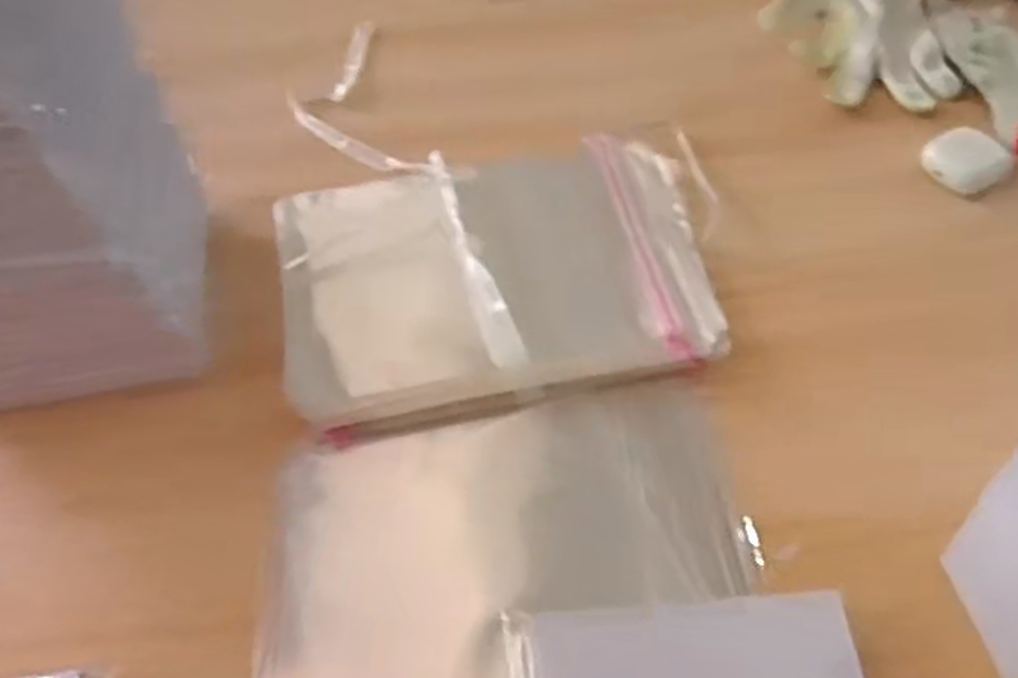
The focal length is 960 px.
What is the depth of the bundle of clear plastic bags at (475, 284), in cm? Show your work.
Endpoints: (283, 327), (698, 241)
Physical span ≈ 27.0 cm
Span in pixels = √((698 − 283)² + (327 − 241)²) = 424 px
Distance from the camera = focal length × physical span ÷ span in pixels = 960 × 27.0 ÷ 424 = 61.1 cm
